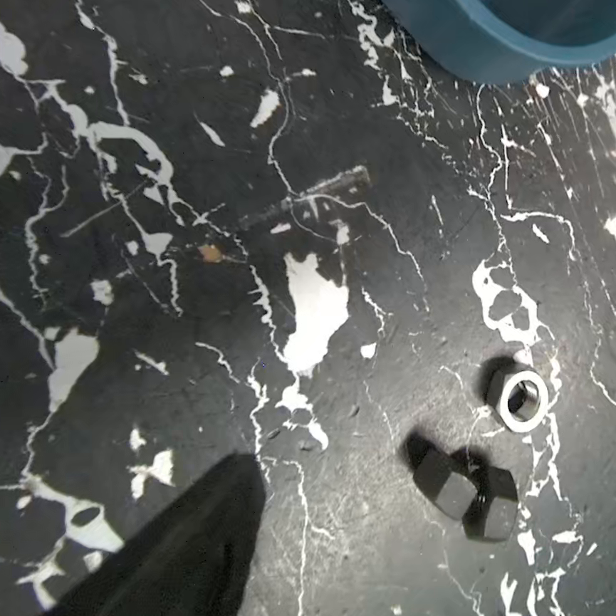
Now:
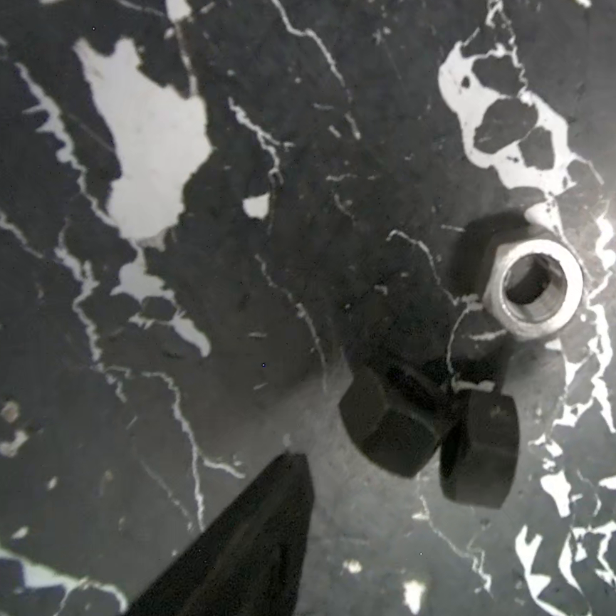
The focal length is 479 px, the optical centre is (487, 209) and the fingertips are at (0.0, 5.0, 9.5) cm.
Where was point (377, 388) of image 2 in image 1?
[444, 461]
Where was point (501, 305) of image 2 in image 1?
[505, 412]
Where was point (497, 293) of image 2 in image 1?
[503, 405]
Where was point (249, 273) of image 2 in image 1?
[358, 393]
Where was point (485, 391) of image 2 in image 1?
[495, 467]
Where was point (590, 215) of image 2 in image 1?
[547, 357]
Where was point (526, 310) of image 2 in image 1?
[516, 416]
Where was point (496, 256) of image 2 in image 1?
[504, 381]
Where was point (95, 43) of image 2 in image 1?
[295, 255]
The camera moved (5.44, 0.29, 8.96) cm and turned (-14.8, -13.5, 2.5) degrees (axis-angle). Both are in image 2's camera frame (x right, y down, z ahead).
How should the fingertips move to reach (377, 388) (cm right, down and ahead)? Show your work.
Match in image 1: (444, 461)
Lens distortion: small
Without the rotation = (444, 461) rotated by (14.8, 13.5, -2.5) degrees = (564, 319)
Parallax in x = 564 - 377 = 187 px
Pixels from centre = 564 - 487 = 77 px
Depth = (focal length * move right - pixels from centre * move ahead) / parallax = (479 * 5.44 - 77 * 8.96) / 187 = (2605.76 - 689.92) / 187 = 1915.84 / 187 = 10.2 cm
Right of the camera ~ -2.4 cm
Down from the camera ~ 3.6 cm
Offset = (right, down, depth) - fingertips = (-2.4, 3.6, 10.2) - (0.0, 5.0, 9.5) = (-2.4, -1.4, 0.7) cm
Between the fingers? maybe
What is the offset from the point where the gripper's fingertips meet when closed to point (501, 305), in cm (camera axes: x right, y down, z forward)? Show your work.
Match in image 1: (505, 412)
Lens distortion: small
Without the rotation = (505, 412) rotated by (14.8, 13.5, -2.5) degrees = (622, 279)
Parallax in x = 622 - 501 = 121 px
Pixels from centre = 622 - 487 = 135 px
Depth = (focal length * move right - pixels from centre * move ahead) / parallax = (479 * 5.44 - 135 * 8.96) / 121 = (2605.76 - 1209.6) / 121 = 1396.16 / 121 = 11.5 cm
Right of the camera = (x - centre x) * depth / focal length = (501 - 487) * 11.5 / 479 = 0.3 cm
Down from the camera = (y - centre y) * depth / focal length = (305 - 209) * 11.5 / 479 = 2.3 cm
Offset = (right, down, depth) - fingertips = (0.3, 2.3, 11.5) - (0.0, 5.0, 9.5) = (0.3, -2.7, 2.0) cm
Between the fingers? no
